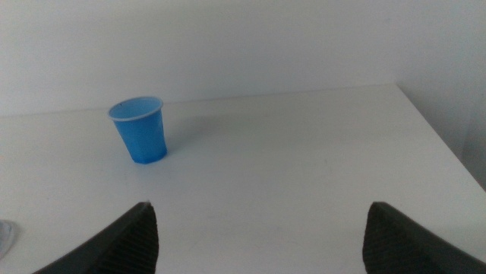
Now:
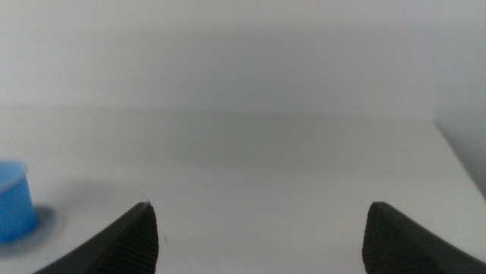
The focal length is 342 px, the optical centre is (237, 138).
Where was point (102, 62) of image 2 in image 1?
[48, 65]
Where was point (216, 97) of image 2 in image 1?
[173, 88]
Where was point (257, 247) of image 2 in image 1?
[225, 228]
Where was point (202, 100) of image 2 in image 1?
[160, 93]
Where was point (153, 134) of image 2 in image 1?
[112, 133]
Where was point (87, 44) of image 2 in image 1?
[29, 48]
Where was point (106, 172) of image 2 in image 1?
[62, 177]
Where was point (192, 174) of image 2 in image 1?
[154, 166]
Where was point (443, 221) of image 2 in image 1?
[408, 175]
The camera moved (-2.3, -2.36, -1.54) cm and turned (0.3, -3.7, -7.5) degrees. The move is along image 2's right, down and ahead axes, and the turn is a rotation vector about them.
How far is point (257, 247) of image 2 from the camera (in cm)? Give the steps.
In image 1: (225, 228)
Lens distortion: small
With the camera's turn undone = (225, 228) rotated by (-0.3, 3.7, 7.5) degrees = (235, 229)
Shift in x = 235 − 257 = -22 px
Pixels from centre = 235 − 237 = -2 px
Depth = (focal length × move right − pixels from centre × move ahead) ÷ shift = (342 × (-2.3) − (-2) × (-1.54)) ÷ (-22) = (-786.6 − 3.08) ÷ (-22) = -789.68 ÷ (-22) = 35.9 cm
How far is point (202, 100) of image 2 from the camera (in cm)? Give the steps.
In image 1: (160, 93)
Lens distortion: small
With the camera's turn undone = (160, 93) rotated by (-0.3, 3.7, 7.5) degrees = (189, 87)
Shift in x = 189 − 202 = -13 px
Pixels from centre = 189 − 237 = -48 px
Depth = (focal length × move right − pixels from centre × move ahead) ÷ shift = (342 × (-2.3) − (-48) × (-1.54)) ÷ (-13) = (-786.6 − 73.92) ÷ (-13) = -860.52 ÷ (-13) = 66.2 cm
